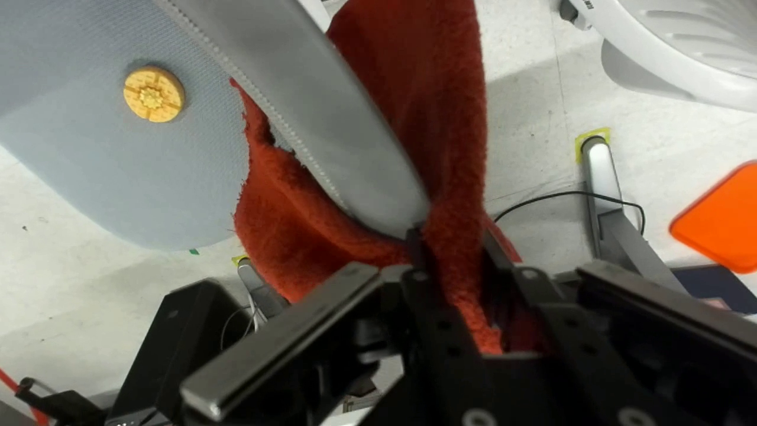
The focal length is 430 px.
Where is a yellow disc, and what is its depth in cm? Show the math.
Position in the image: (154, 93)
Opposite edges: (148, 120), (159, 69)
Apparent size = √((159 − 148)² + (120 − 69)²) = 52 px
Physical size ≈ 7.3 cm
Distance from the camera = focal length × physical size ÷ apparent size = 430 × 7.3 ÷ 52 = 60.4 cm
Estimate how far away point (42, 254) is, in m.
1.376
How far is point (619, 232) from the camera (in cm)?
120.4
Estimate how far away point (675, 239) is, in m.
1.372
